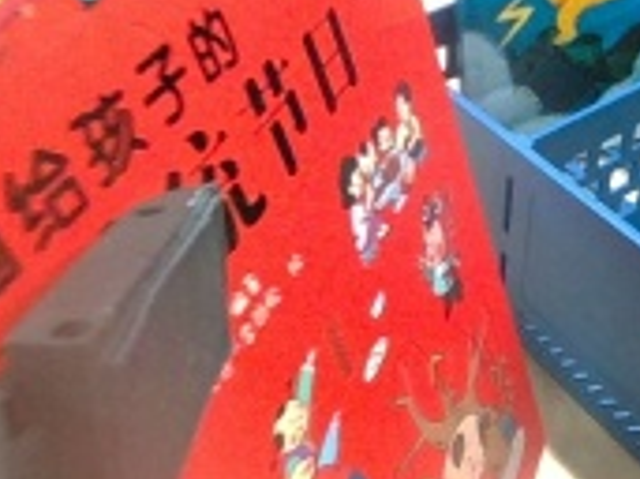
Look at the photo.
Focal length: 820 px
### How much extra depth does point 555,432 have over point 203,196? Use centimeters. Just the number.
17.8

